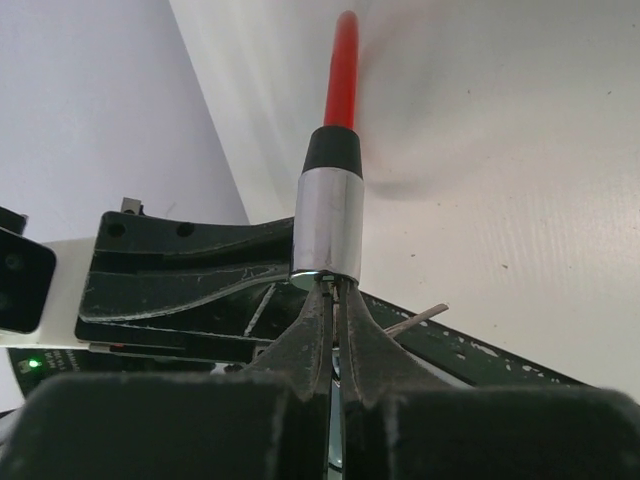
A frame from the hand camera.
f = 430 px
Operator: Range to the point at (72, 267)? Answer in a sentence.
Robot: From the lens, the point at (72, 267) is about 21.6 cm away.
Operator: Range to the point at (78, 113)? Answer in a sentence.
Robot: From the lens, the point at (78, 113) is about 72.4 cm away.
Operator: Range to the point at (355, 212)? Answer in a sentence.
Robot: From the lens, the point at (355, 212) is about 14.7 cm away.
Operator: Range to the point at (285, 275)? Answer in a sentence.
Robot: From the lens, the point at (285, 275) is about 17.9 cm away.
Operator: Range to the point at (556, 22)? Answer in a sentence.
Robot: From the lens, the point at (556, 22) is about 18.3 cm away.
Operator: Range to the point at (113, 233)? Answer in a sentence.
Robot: From the lens, the point at (113, 233) is about 21.1 cm away.
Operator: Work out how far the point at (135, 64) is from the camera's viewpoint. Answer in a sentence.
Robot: The point at (135, 64) appears at a camera distance of 75.0 cm.
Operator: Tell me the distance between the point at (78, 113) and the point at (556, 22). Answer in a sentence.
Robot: Measured point to point, the point at (78, 113) and the point at (556, 22) are 74.5 cm apart.
